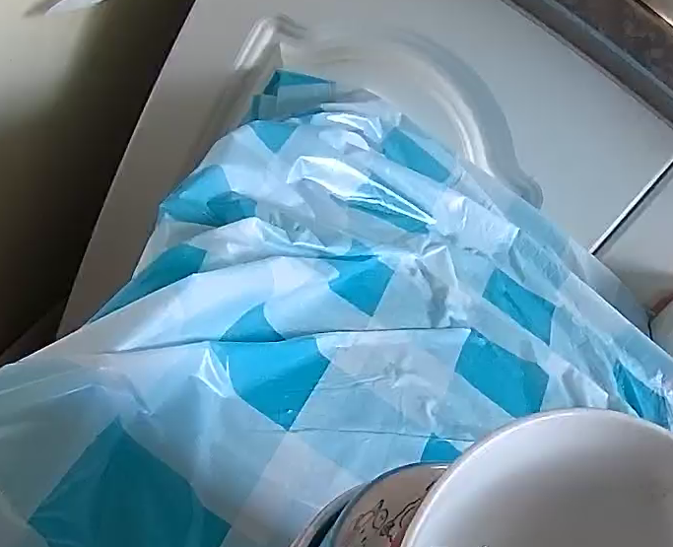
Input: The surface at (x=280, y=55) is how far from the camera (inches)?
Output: Around 20.8 in.
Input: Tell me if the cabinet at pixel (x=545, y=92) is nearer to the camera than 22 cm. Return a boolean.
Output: False
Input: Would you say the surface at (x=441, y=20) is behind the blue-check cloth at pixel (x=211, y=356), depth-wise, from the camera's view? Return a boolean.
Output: True
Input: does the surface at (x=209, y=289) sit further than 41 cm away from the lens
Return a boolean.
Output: False
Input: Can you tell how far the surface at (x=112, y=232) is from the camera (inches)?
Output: Roughly 24.9 in from the viewpoint.
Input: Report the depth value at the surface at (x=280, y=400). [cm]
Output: It's roughly 24.7 cm from the lens.
